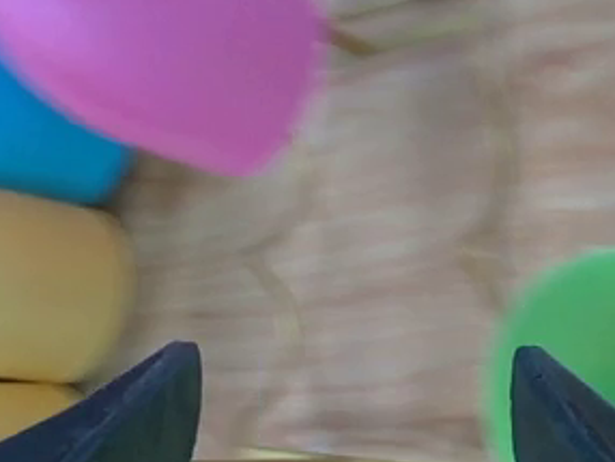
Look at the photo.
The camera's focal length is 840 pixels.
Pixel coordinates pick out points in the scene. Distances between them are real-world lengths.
**Question:** need distance the spot at (117, 136) to the spot at (444, 35)
Use a full sentence.
**Answer:** The distance of the spot at (117, 136) from the spot at (444, 35) is about 0.270m.

**Question:** How much further from the camera does the spot at (205, 269) appear to be than the spot at (186, 136)? Use a full sentence.
**Answer:** From the viewpoint, the spot at (205, 269) is farther than the spot at (186, 136) by approximately 0.312m.

**Question:** In this picture, how far from the camera is the spot at (177, 396)? Use a full sentence.
**Answer:** From the lens, the spot at (177, 396) is about 0.134m away.

**Question:** Compare the depth of the spot at (117, 136) and the spot at (29, 293). Which is farther? Use a full sentence.
**Answer:** Out of the spot at (117, 136) and the spot at (29, 293), the one further from the camera is the spot at (29, 293).

**Question:** Identify the one closer to the camera: the spot at (444, 35) or the spot at (140, 241). Use a full sentence.
**Answer:** Of the spot at (444, 35) and the spot at (140, 241), the one in front from the camera's view is the spot at (444, 35).

**Question:** Estimate how far the spot at (140, 241) lies from the spot at (29, 293) in the physical scene. Use a full sentence.
**Answer:** The spot at (29, 293) and the spot at (140, 241) sit about 0.312m from each other.

**Question:** How far do you reckon the spot at (177, 396) is from the spot at (205, 269)? Use a full sentence.
**Answer:** The spot at (177, 396) and the spot at (205, 269) are 0.472m apart.

